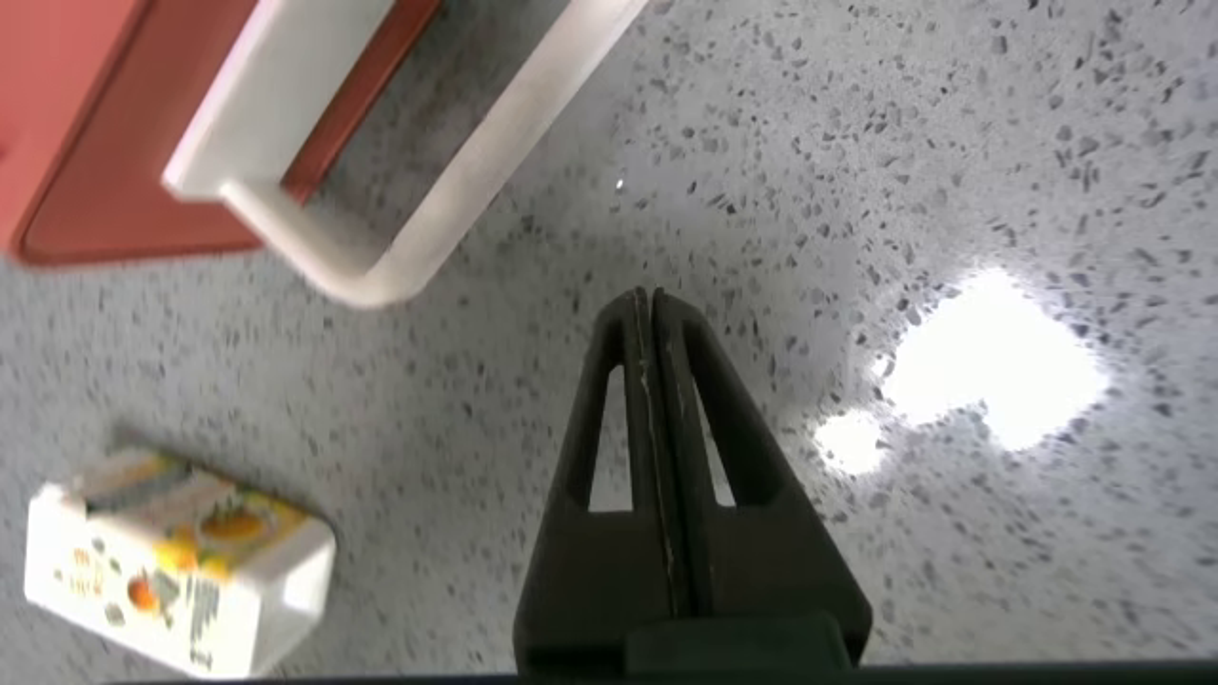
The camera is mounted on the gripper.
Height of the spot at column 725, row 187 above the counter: 0.000 m
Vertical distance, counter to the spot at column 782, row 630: 0.115 m
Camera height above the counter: 0.171 m
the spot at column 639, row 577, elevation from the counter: 0.109 m
